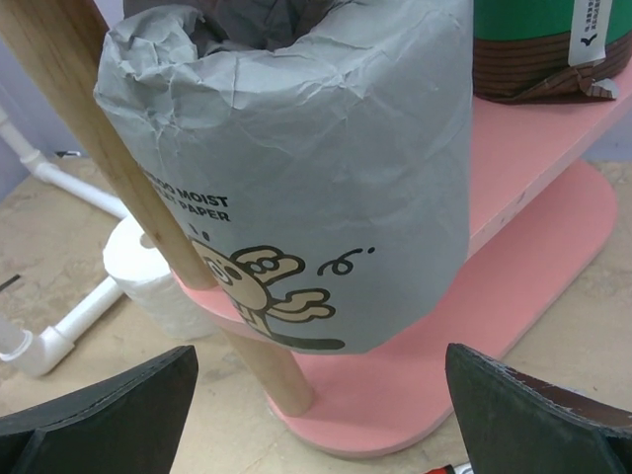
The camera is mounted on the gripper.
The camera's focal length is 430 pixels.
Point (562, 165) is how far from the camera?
Approximately 228 millimeters.
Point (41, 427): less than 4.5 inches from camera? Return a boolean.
True
